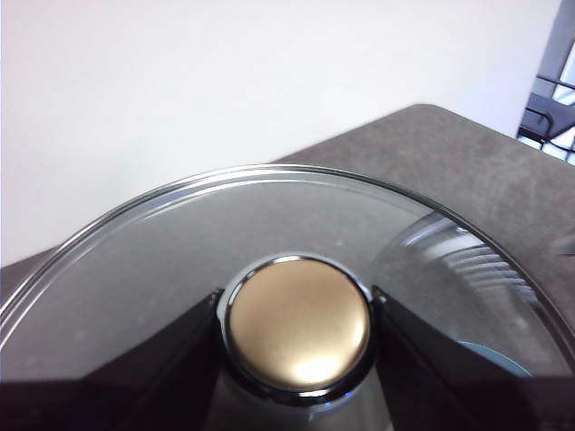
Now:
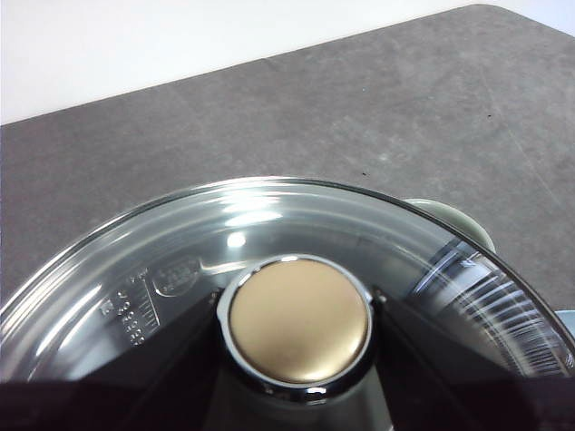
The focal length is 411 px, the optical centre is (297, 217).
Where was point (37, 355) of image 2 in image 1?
hidden
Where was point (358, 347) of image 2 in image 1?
moved
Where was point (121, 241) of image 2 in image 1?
hidden
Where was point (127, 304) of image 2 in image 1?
hidden
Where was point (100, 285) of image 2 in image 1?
hidden
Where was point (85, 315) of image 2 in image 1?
hidden
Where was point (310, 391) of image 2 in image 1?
moved
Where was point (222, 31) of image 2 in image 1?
[225, 157]
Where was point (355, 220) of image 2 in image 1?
hidden
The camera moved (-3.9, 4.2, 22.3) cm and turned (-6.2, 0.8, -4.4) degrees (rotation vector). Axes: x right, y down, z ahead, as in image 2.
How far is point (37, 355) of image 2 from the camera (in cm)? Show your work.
In image 1: hidden, so can't triangulate
Depth by eye: about 14.5 cm
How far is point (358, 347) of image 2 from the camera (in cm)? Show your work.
In image 1: it moved, so can't triangulate
Depth by eye: about 9.9 cm
